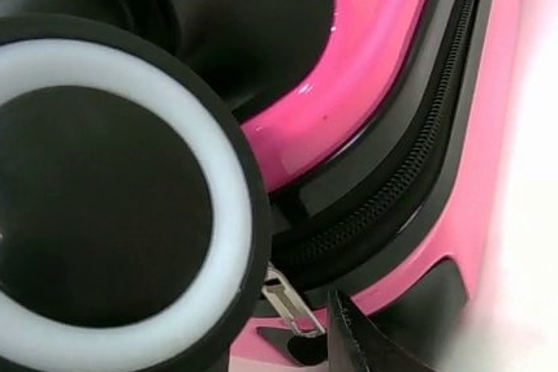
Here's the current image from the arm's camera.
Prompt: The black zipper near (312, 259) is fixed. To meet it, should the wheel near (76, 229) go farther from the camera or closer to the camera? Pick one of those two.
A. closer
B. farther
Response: B

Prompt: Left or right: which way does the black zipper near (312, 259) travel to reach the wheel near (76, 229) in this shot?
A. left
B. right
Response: A

